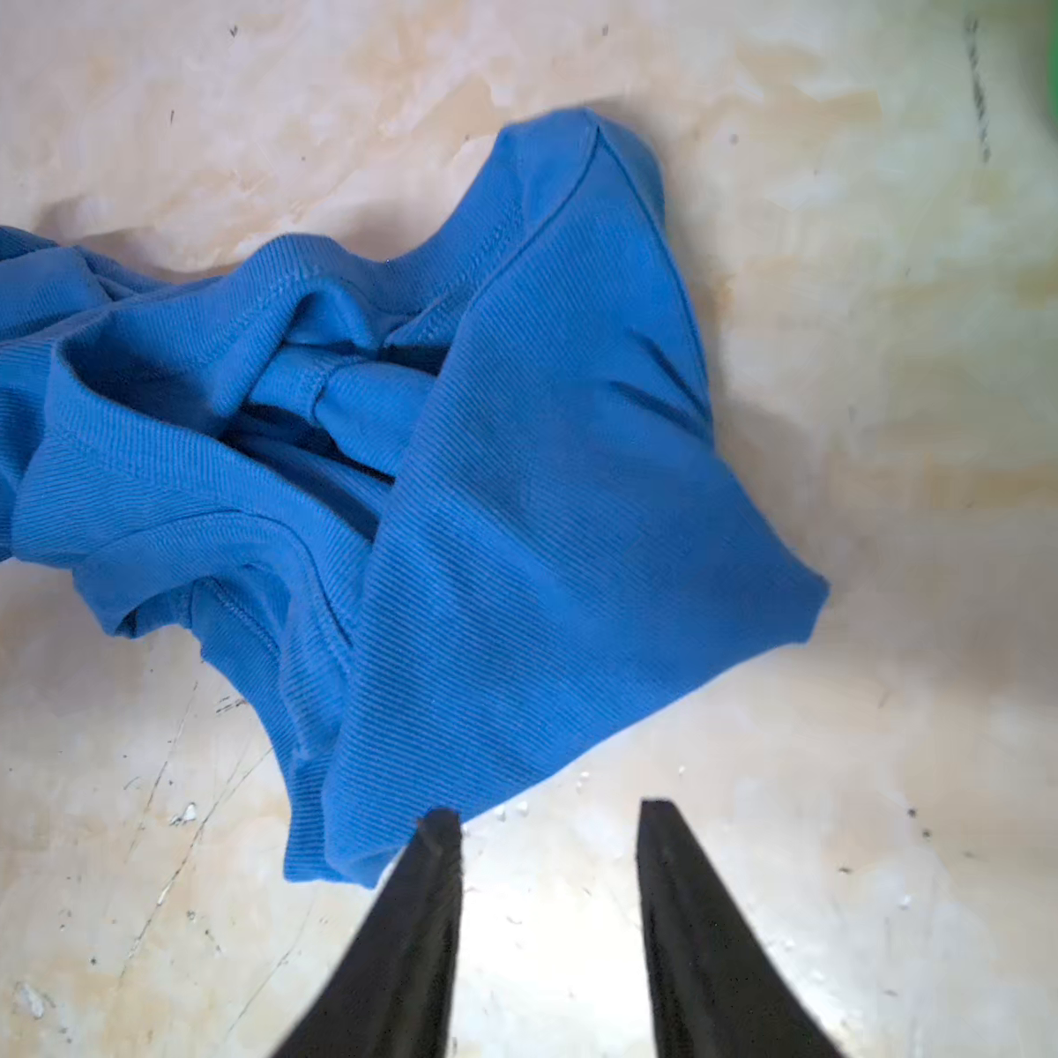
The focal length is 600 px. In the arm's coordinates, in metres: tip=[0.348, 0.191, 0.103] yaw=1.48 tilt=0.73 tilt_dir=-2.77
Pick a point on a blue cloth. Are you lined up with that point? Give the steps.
Blue cloth: pixel (388, 416)
Going straight down, the gripper lands at: (649, 750)
Error right in the picture ≈ -0.069 m
Error up in the picture ≈ 0.092 m
Picture right, in the arm's axes = (cos(yaw), sin(yaw)) = (cos(1.48), sin(1.48)) = (0.091, 0.996)
Picture up, in the arm's axes = (-sin(yaw), cos(yaw)) = (-0.996, 0.091)
Move = error right · picture right + error up · picture up = -0.069 · (0.091, 0.996) + 0.092 · (-0.996, 0.091) = (-0.098, -0.060) m
Target = tip + move = (0.348, 0.191) + (-0.098, -0.060) = (0.250, 0.131) m
Distance to move = √((-0.098)² + (-0.060)²) = 0.115 m
Lined up (within 0.02 m)? 0.115 ≥ 0.02, so no
